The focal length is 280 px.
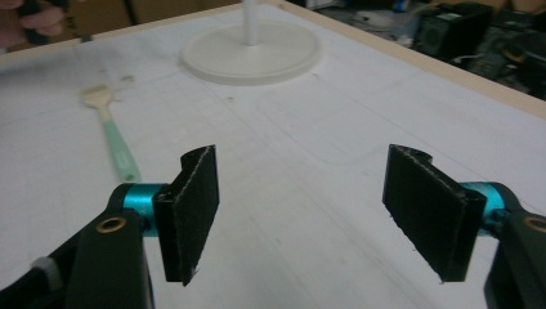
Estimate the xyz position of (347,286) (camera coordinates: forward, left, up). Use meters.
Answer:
(0.172, -0.046, -0.082)

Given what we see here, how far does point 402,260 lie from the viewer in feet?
0.600

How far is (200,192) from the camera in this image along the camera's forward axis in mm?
86

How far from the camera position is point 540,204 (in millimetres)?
212

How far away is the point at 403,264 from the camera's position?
18.1 cm

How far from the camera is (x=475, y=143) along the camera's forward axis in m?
0.263

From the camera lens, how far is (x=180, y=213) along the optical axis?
71mm

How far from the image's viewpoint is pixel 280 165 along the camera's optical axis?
0.819 feet

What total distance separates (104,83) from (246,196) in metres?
0.282

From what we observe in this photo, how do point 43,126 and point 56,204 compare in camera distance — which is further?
point 43,126

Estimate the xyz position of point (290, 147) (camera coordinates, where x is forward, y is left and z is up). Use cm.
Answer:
(26.6, -1.7, 0.6)

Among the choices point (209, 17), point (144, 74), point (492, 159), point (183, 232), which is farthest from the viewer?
point (209, 17)

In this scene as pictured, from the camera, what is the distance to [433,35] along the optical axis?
1.391 metres

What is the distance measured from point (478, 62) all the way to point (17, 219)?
1787 mm

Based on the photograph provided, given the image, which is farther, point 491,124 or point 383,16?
point 383,16

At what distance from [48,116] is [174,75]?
0.152m

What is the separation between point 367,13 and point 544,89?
190.9cm

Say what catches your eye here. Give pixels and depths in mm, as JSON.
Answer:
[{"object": "brush", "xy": [113, 140], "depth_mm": 281}]
